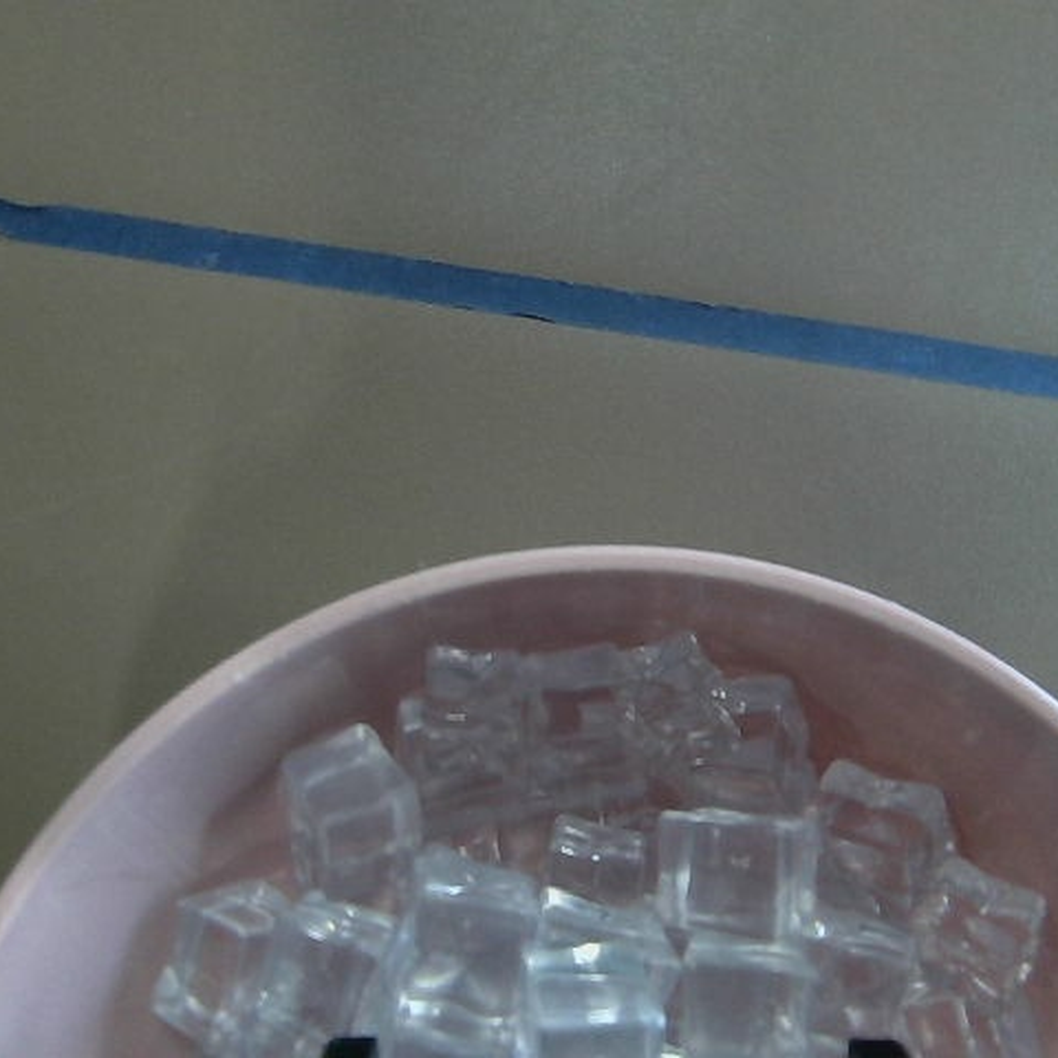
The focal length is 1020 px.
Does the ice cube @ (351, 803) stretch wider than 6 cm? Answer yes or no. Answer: No
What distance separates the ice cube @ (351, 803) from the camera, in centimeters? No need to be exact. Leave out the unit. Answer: 20
